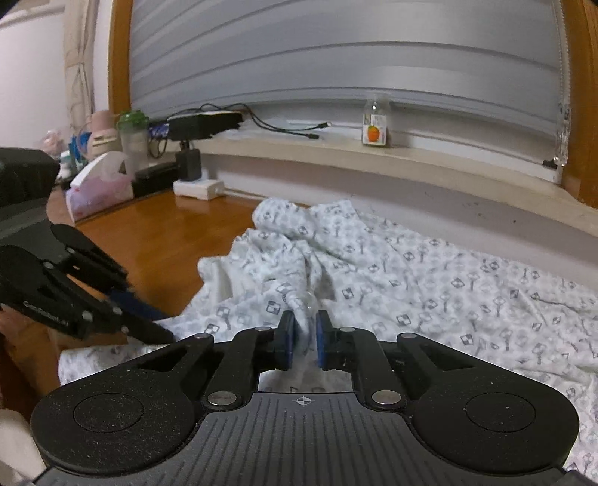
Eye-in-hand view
Q1. quick q: the point at x=506, y=89 under 17 cm from the cam? (Y/N)
A1. N.

Q2. depth from camera for the point at x=435, y=456
Measure in centimeters. No need to be exact.
A2. 4 cm.

Q3. So how far away from us is the point at x=530, y=320 in this picture in centimeters? No need to be exact.
A3. 18 cm.

